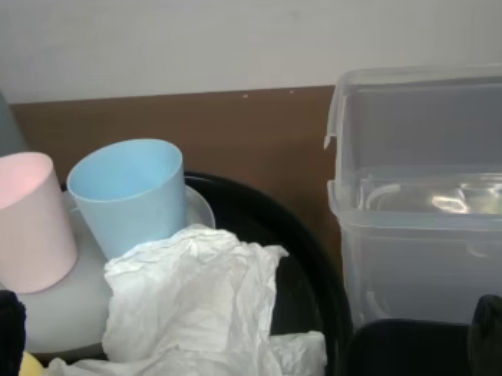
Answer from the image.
**In the camera image, if the gripper moves a little to the right, is it moving away from or toward the blue cup?**
away from

**Moving sideways at a steady speed, the blue cup would exit the picture slowest by heading which way, right or left?**
right

